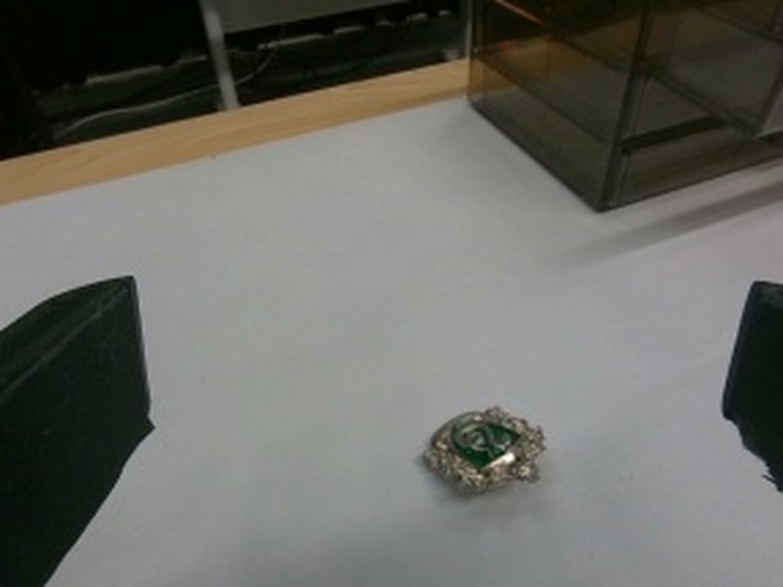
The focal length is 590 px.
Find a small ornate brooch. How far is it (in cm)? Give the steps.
Position in the image: (486, 449)
Edge pixels: (427, 460), (540, 440)
Size in the image = √((540 − 427)² + (460 − 440)²) = 115 px
Actual size ≈ 3.7 cm
Depth = focal length × actual size ÷ size in the image = 590 × 3.7 ÷ 115 = 19.0 cm
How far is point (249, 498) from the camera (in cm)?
19.1
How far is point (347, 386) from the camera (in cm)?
22.2
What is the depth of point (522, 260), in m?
0.27
